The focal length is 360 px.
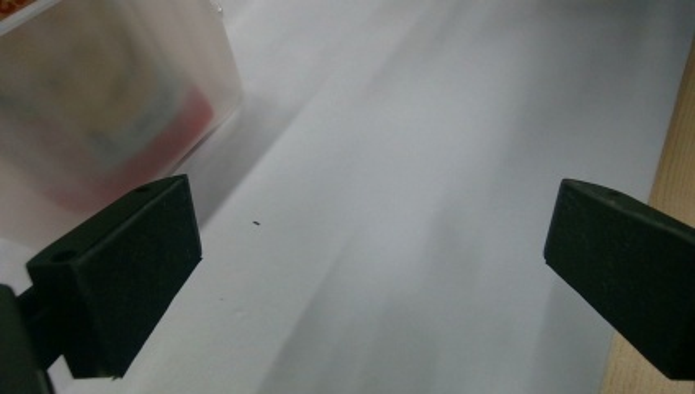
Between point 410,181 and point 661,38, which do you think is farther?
point 661,38

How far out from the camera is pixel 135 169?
0.164m

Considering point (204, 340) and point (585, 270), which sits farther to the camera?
point (204, 340)

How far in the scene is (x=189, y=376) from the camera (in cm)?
13.2

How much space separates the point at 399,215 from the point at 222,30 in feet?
0.410

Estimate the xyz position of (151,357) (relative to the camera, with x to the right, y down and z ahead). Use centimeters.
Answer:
(-7.7, 6.2, 13.8)

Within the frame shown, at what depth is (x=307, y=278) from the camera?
149 mm

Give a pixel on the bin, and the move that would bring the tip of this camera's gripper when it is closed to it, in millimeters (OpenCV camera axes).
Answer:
[97, 105], offset (-106, -37, 24)

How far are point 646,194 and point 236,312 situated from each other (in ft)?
0.591

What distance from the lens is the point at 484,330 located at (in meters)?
0.129

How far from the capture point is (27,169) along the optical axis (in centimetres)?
12.6

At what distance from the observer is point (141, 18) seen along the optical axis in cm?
13.5

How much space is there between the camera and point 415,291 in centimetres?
14.0

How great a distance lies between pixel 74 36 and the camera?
119mm

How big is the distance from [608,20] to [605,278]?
8.60 inches

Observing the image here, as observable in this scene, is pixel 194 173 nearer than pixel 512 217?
No

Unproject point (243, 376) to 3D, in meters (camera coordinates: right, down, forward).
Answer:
(-0.038, 0.066, 0.130)
